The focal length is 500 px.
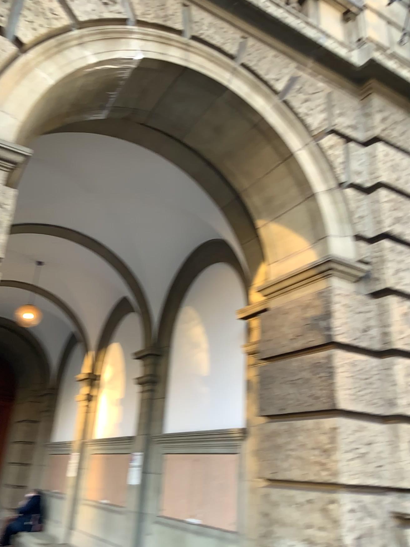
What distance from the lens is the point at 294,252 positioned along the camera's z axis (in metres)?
4.64

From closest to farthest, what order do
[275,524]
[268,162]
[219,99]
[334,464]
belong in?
[334,464]
[275,524]
[219,99]
[268,162]

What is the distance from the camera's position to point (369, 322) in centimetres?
414

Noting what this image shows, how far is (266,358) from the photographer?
181 inches

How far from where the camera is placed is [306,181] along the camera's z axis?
4.43 m

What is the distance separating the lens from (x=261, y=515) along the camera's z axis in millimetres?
4179

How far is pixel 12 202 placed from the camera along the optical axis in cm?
284

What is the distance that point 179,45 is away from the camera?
13.0ft

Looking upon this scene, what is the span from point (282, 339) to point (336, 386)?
0.82 m

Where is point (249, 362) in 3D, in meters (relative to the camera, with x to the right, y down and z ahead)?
(0.43, 0.86, 4.81)

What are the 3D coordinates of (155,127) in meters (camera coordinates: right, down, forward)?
(-0.47, -1.39, 4.71)

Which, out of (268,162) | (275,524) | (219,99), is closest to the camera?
(275,524)

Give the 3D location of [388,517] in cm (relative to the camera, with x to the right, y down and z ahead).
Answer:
(129, 172, 353)

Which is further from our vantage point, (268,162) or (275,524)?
(268,162)

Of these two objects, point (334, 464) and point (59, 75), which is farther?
point (334, 464)

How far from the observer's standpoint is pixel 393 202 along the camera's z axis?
4464 millimetres

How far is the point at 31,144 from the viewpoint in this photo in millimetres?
3458

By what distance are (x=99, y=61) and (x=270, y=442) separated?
330cm

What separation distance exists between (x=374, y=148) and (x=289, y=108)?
2.94ft

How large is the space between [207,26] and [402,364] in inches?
127

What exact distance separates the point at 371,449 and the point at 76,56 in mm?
3516

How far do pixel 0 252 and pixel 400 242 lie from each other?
3.26 metres
